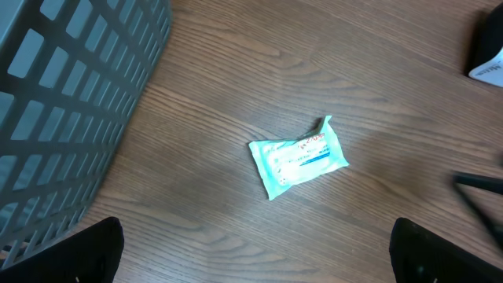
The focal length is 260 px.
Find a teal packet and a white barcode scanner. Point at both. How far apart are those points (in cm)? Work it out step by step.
Teal packet: pixel (292, 160), depth ≈ 34.9 cm
White barcode scanner: pixel (486, 71), depth ≈ 38.9 cm
Difference in the image plane ≈ 33.3 cm
Depth difference = 38.9 - 34.9 = 4.0 cm
Total distance = sqrt(difference in the image plane^2 + depth difference^2) = sqrt(33.3^2 + 4.0^2) = 33.5 cm
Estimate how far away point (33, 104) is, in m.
0.16
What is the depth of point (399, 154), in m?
0.40
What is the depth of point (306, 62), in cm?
38.9
